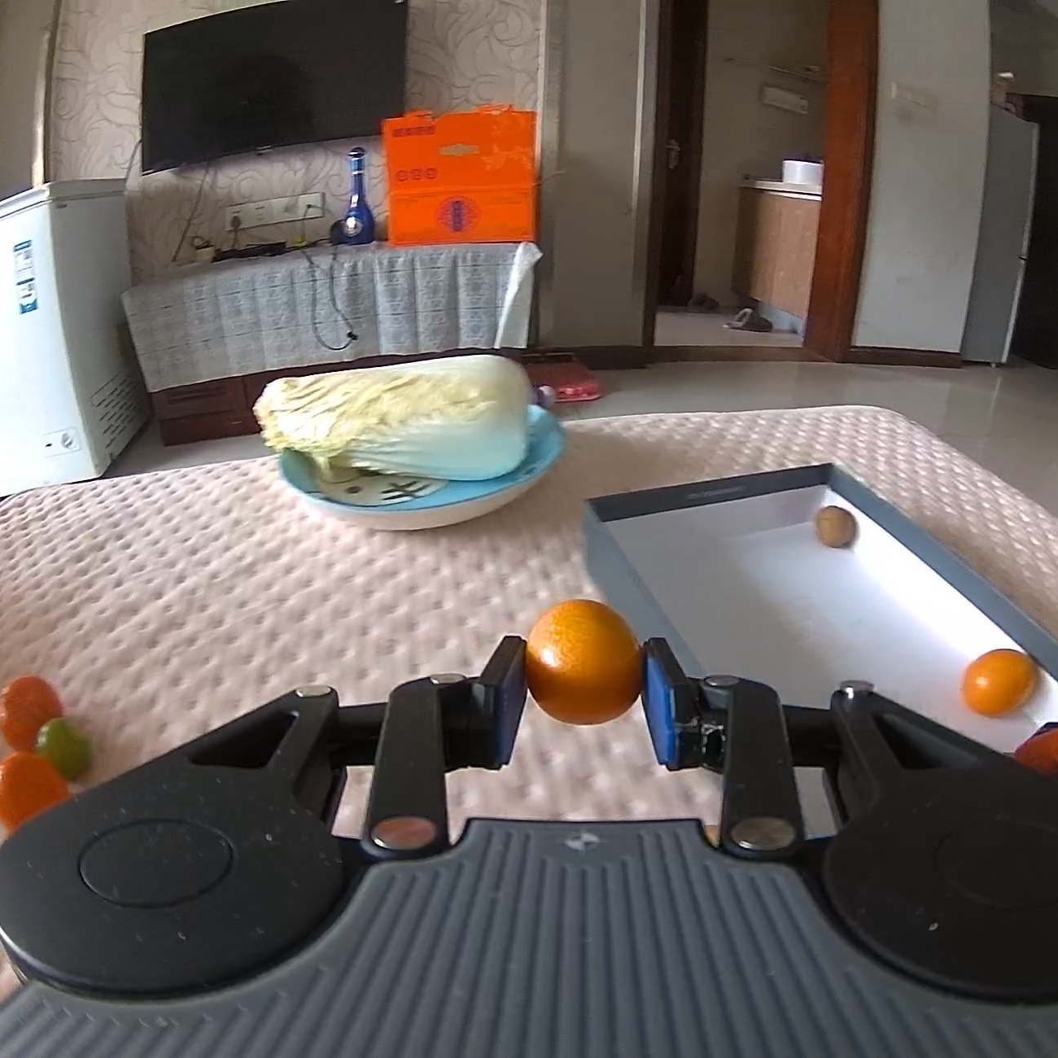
Q1. The cabbage at pixel (396, 426) is how far from the small brown fruit at pixel (835, 526)?
Options: 29 centimeters | 218 centimeters | 111 centimeters | 57 centimeters
A1. 29 centimeters

Q2. What's the grasp width for the cabbage?
Options: 8 centimeters | 13 centimeters | 4 centimeters
A2. 8 centimeters

Q3. Kindly provide the distance between the blue plate at pixel (543, 454) and the bumpy pink table cover at pixel (221, 583).
Options: 23 centimeters | 71 centimeters | 40 centimeters
A3. 23 centimeters

Q4. Distance of the small brown fruit from the lens?
Options: 17 centimeters | 36 centimeters
A4. 36 centimeters

